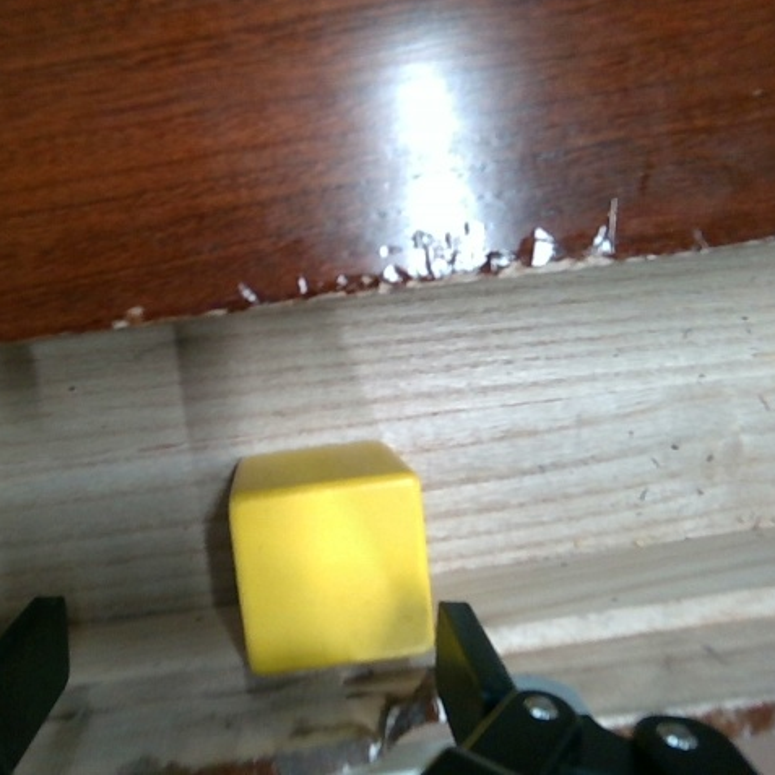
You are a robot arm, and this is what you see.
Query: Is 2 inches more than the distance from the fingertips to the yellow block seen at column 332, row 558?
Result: Yes
